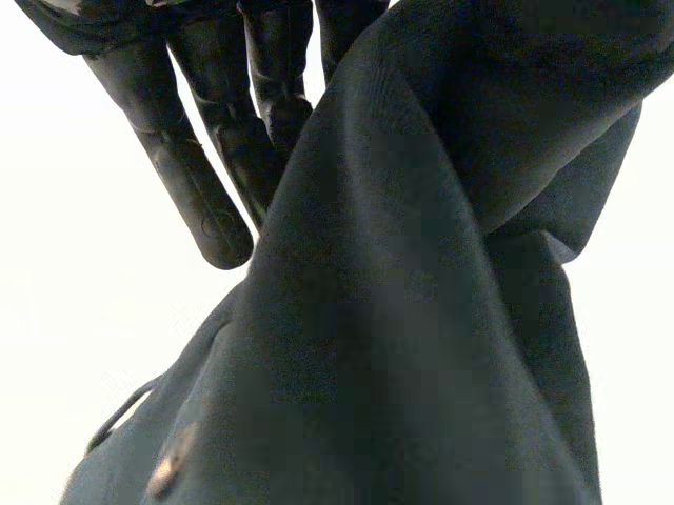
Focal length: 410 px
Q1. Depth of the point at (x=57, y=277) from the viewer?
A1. around 549 millimeters

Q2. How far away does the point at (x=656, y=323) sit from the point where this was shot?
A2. around 495 millimeters

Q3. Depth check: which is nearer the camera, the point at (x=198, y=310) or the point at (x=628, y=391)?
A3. the point at (x=628, y=391)

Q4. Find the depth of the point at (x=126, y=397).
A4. around 547 millimeters

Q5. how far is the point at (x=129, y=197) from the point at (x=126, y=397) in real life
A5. around 277 millimeters

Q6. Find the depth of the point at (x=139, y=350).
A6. around 559 millimeters

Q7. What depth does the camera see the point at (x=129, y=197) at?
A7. around 590 millimeters

